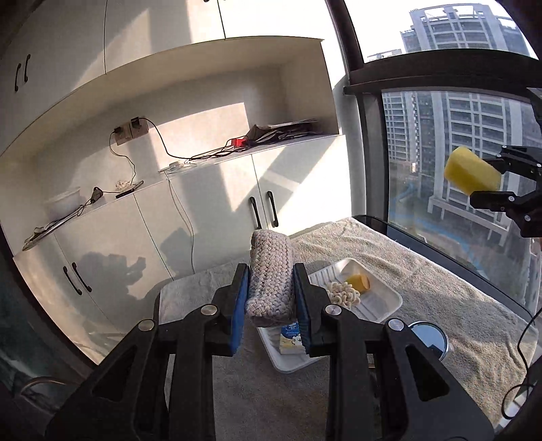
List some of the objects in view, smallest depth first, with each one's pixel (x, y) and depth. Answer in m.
- white braided rope: [270, 302]; 0.095 m
- white plastic tray: [377, 304]; 0.370 m
- wall socket: [137, 127]; 0.762 m

